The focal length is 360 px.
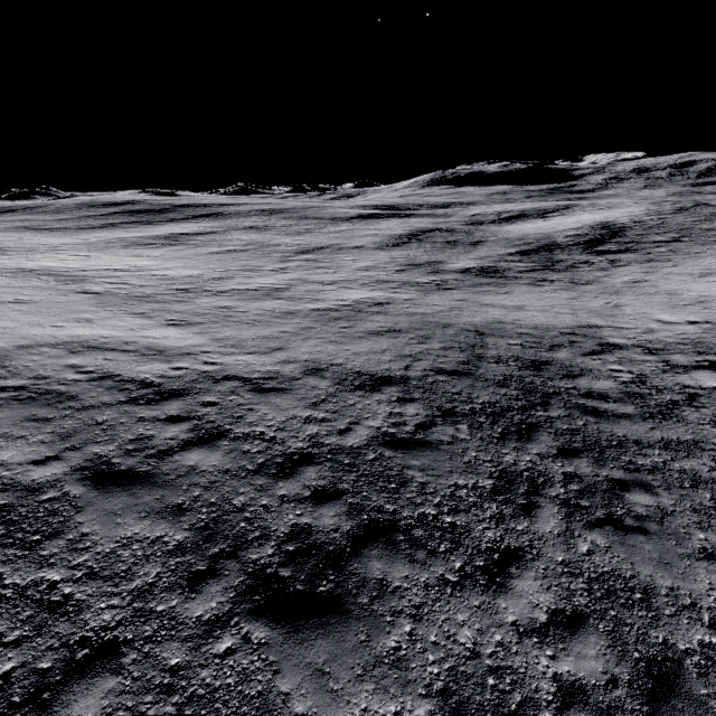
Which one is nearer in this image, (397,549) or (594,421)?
(397,549)

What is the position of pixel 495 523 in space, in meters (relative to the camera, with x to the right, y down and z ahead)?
(2.52, 3.04, 6.59)

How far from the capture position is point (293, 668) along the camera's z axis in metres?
4.43

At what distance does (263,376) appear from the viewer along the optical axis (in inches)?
423

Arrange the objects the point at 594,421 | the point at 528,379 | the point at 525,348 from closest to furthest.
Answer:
the point at 594,421 < the point at 528,379 < the point at 525,348

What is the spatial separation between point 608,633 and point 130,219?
7637 cm

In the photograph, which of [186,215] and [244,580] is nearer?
[244,580]

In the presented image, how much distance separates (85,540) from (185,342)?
789 cm

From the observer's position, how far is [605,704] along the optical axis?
4.37 metres

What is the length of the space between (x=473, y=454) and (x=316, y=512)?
390cm

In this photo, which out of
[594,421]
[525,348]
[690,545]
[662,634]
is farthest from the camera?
[525,348]

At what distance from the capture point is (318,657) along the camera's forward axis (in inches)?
180

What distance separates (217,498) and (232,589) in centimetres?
171

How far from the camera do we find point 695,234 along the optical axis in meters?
32.4

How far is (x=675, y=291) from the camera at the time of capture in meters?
20.5

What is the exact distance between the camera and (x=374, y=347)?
13203mm

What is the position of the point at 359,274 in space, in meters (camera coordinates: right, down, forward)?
(0.11, -5.57, 23.94)

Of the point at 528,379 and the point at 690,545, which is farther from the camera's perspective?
the point at 528,379

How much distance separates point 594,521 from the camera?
6715 mm

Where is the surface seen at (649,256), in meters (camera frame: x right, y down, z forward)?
(23.01, -7.99, 28.27)

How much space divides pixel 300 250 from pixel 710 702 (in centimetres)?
3405

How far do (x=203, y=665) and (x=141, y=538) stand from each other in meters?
2.23

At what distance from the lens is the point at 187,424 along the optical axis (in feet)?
27.2
